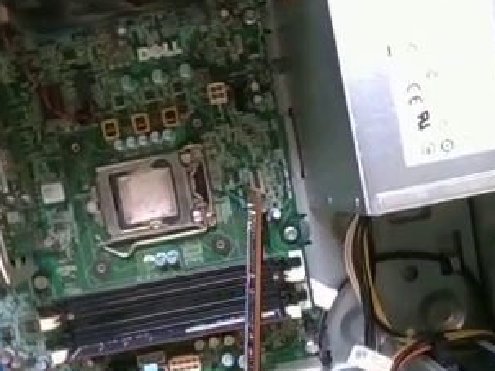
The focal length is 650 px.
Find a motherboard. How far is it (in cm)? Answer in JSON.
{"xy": [74, 169], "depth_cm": 39.5}
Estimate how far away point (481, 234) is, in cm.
39.8
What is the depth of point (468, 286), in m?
0.41
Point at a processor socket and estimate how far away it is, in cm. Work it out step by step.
Location: (154, 196)
Endpoints: (102, 214), (210, 188)
Size in pixels = sqrt((210 - 102)^2 + (214 - 188)^2) = 111 px
True size: about 6.7 cm
Distance = focal length * true size / size in pixels = 650 * 6.7 / 111 = 39.2 cm
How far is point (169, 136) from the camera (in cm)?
38.5
